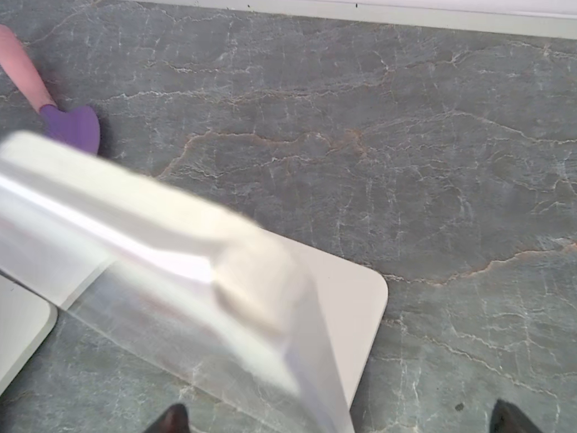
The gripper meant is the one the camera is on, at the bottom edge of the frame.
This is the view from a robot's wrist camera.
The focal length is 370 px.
Operator: Where does the spatula sit relative to the end effector, in its frame, along all three axes (centimeters)? A rough figure will do. Number only. Count left and up and forward as positive.
Robot: (+24, +0, +27)
